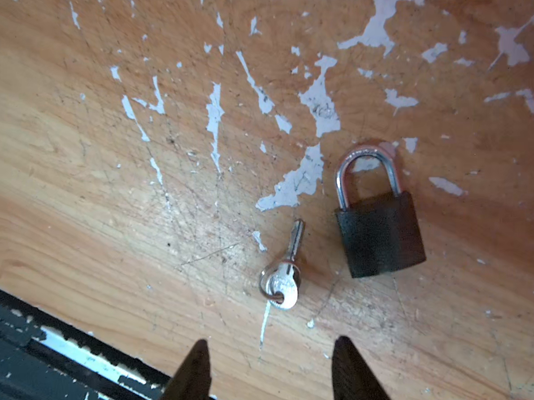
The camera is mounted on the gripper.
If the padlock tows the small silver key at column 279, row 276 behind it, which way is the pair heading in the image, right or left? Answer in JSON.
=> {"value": "right"}
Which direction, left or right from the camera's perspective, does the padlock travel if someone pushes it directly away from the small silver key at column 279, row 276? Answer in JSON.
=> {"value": "right"}
